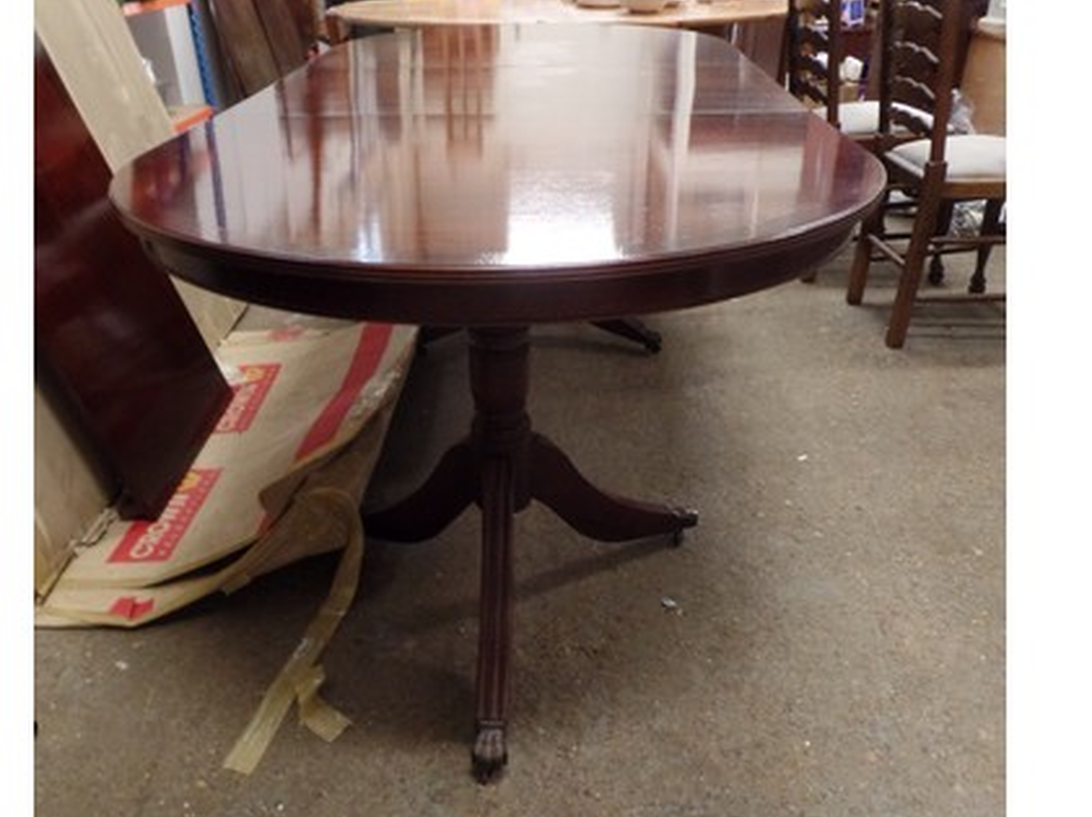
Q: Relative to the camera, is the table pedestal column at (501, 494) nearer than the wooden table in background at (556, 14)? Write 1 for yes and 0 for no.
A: 1
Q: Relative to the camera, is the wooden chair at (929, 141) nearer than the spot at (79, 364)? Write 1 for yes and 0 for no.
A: 0
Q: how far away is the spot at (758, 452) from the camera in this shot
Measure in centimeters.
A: 211.3 centimeters, roughly.
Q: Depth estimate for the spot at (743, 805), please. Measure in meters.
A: Depth: 1.433 meters.
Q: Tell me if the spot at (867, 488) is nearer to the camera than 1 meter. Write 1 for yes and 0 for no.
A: 0
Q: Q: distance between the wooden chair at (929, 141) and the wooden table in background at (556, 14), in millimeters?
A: I'd say 1127 millimeters.
